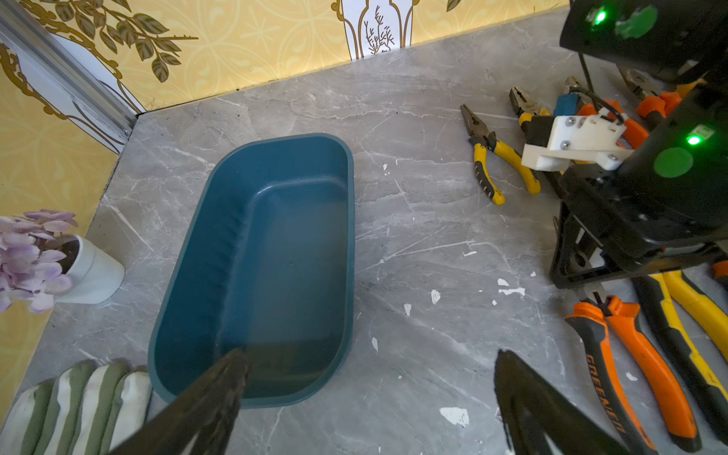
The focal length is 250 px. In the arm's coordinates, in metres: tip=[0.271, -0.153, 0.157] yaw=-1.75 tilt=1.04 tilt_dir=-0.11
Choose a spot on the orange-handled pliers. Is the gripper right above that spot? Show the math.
Orange-handled pliers: at (645, 362)
Going straight down, the gripper lands at: (387, 379)
Offset right in the picture ≈ 0.200 m
Offset up in the picture ≈ 0.008 m
Picture right, in the arm's axes = (cos(yaw), sin(yaw)) = (cos(-1.75), sin(-1.75)) = (-0.178, -0.984)
Picture up, in the arm's axes = (-sin(yaw), cos(yaw)) = (0.984, -0.178)
Move = offset right × picture right + offset up × picture up = 0.200 × (-0.178, -0.984) + 0.008 × (0.984, -0.178) = (-0.028, -0.198) m
Target = tip + move = (0.271, -0.153) + (-0.028, -0.198) = (0.243, -0.351) m
Distance to move = √((-0.028)² + (-0.198)²) = 0.200 m
Lined up (within 0.02 m)? 0.200 ≥ 0.02, so no
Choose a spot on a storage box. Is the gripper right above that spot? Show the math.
Storage box: at (256, 256)
Going straight down, the gripper lands at: (387, 379)
Offset right in the picture ≈ -0.148 m
Offset up in the picture ≈ 0.119 m
Picture right, in the arm's axes = (cos(yaw), sin(yaw)) = (cos(-1.75), sin(-1.75)) = (-0.178, -0.984)
Picture up, in the arm's axes = (-sin(yaw), cos(yaw)) = (0.984, -0.178)
Move = offset right × picture right + offset up × picture up = -0.148 × (-0.178, -0.984) + 0.119 × (0.984, -0.178) = (0.143, 0.124) m
Target = tip + move = (0.271, -0.153) + (0.143, 0.124) = (0.414, -0.029) m
Distance to move = √(0.143² + 0.124²) = 0.189 m
Lined up (within 0.02 m)? 0.189 ≥ 0.02, so no
